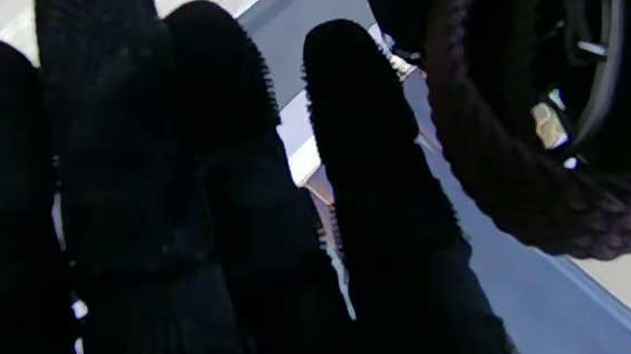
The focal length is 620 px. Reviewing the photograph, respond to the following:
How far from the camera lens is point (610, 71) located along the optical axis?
0.117 metres

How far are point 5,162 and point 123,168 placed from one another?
17 millimetres

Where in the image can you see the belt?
[583,103]

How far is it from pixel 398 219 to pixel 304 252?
1.9cm

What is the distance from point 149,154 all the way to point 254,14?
44.3cm

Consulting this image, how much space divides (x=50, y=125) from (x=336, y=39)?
2.28 inches

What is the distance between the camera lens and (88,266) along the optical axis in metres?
0.087

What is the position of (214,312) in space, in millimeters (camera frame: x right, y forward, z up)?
(-14, 89, -19)

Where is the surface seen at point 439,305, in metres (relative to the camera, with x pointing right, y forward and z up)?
(0.021, 0.107, -0.021)

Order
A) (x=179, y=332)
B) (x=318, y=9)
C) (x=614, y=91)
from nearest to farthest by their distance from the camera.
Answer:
(x=179, y=332) → (x=614, y=91) → (x=318, y=9)

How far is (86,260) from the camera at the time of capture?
8.7cm

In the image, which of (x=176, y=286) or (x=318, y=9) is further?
(x=318, y=9)

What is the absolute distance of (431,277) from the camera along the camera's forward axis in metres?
0.109

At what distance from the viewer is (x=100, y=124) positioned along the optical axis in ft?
0.282

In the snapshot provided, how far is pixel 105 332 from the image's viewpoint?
0.280ft

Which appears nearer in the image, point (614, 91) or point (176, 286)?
point (176, 286)

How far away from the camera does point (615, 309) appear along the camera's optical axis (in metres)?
0.441

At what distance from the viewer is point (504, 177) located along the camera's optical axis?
10.7cm
